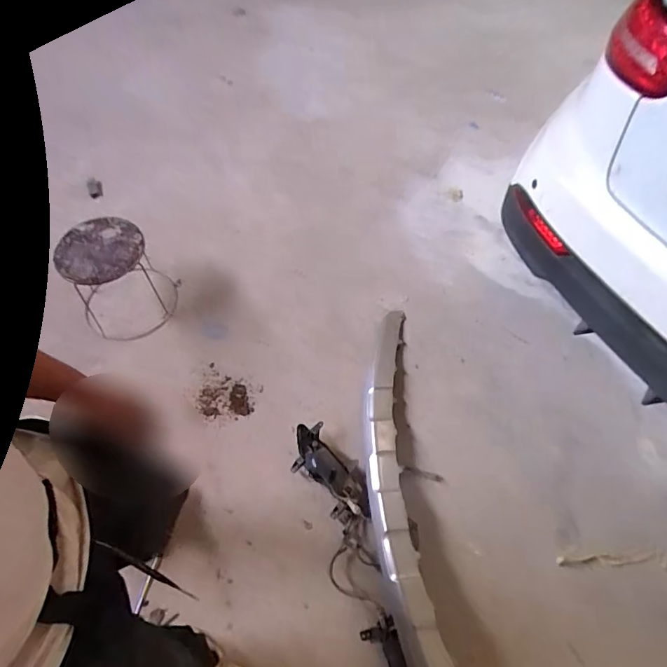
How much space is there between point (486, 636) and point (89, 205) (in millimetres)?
2383

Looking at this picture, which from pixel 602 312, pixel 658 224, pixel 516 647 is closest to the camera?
pixel 658 224

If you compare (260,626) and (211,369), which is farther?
(211,369)

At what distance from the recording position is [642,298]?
118.8 centimetres

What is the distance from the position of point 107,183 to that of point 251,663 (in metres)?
2.055

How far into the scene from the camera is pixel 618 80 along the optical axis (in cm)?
114.2

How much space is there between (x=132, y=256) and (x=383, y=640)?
139.4 centimetres

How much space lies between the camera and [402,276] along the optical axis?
199.2 centimetres

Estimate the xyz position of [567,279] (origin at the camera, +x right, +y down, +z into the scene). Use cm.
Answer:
(69.6, -16.0, 140.1)

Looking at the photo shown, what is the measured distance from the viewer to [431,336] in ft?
6.038

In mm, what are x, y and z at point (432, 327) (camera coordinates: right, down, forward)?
(392, -24, 1859)

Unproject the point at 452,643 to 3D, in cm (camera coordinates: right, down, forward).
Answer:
(30.7, 80.3, 121.8)

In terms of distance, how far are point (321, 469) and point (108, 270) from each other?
0.938 meters

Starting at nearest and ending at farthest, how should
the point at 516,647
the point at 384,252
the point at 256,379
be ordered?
the point at 516,647
the point at 256,379
the point at 384,252

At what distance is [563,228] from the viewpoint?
1.356m

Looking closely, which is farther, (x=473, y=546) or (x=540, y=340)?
(x=540, y=340)

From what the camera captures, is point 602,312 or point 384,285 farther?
point 384,285

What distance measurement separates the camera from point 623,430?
5.288 feet

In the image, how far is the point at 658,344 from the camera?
3.809ft

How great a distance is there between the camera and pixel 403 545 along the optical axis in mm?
1265

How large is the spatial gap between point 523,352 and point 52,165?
2.259m

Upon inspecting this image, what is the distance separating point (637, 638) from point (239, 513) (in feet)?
3.603

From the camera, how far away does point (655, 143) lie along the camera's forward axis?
1.021m
